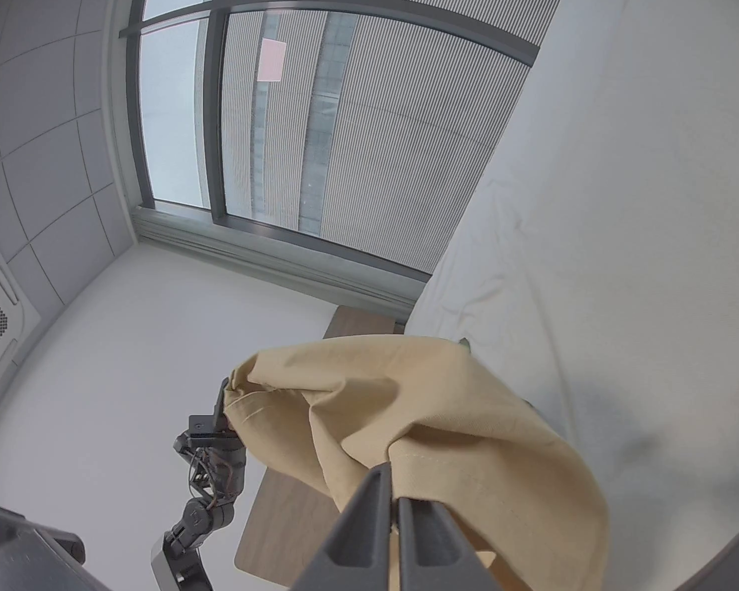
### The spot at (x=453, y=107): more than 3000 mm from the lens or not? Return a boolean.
false

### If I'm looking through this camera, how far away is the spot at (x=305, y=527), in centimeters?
about 76.9 cm

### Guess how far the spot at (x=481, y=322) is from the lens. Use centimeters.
about 56.4 cm

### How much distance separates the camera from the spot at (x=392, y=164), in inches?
about 55.8 in

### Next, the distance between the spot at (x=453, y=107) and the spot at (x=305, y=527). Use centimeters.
about 202.7 cm

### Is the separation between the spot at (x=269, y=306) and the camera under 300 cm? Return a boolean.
true

